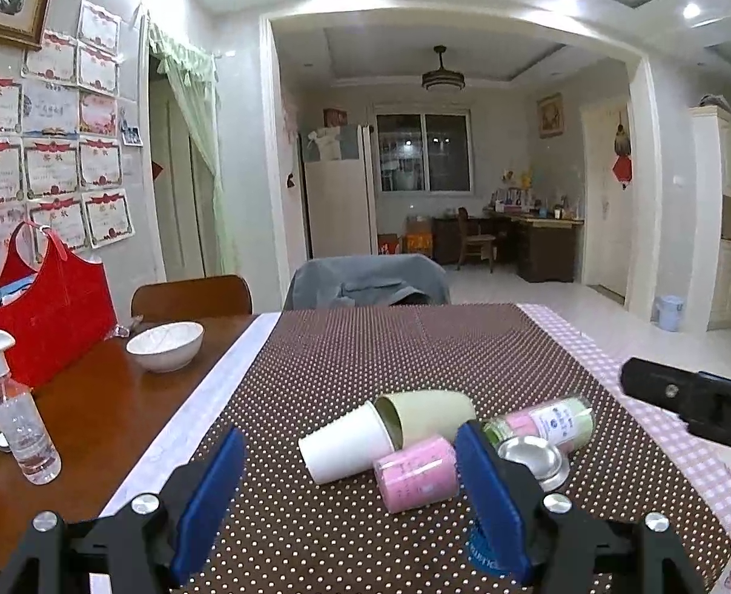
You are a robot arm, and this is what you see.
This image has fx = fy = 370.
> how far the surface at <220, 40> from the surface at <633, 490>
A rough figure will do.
about 3.1 m
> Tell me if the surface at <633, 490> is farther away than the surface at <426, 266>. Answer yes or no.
no
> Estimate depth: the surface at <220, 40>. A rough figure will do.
about 2.1 m
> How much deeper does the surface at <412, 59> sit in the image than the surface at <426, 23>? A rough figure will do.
about 1.4 m
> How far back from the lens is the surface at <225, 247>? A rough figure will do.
about 2.4 m
